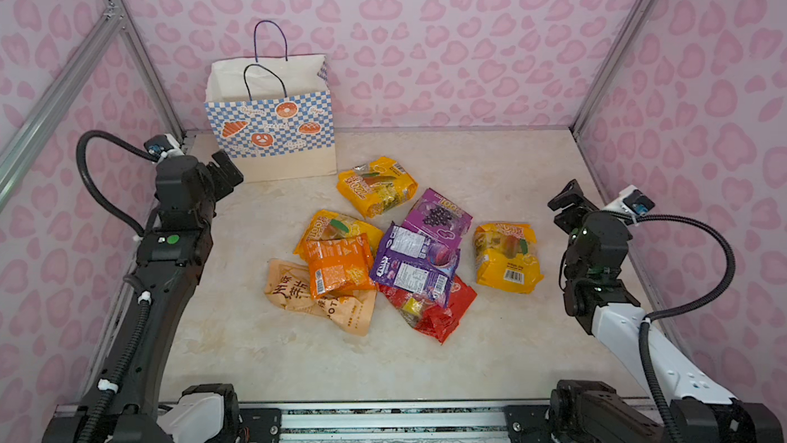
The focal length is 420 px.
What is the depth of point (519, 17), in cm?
100.3
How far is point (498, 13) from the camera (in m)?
0.991
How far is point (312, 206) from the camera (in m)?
1.064
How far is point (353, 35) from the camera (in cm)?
103.2
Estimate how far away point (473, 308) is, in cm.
87.8
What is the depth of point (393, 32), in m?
1.032
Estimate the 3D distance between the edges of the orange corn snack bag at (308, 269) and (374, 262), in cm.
14.3
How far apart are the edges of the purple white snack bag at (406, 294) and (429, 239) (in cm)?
12.9
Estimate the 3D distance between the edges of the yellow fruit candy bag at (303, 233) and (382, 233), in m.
0.183
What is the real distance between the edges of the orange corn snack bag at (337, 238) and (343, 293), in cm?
11.3
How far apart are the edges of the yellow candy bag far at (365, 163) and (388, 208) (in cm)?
14.4
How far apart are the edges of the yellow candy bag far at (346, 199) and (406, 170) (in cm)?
17.1
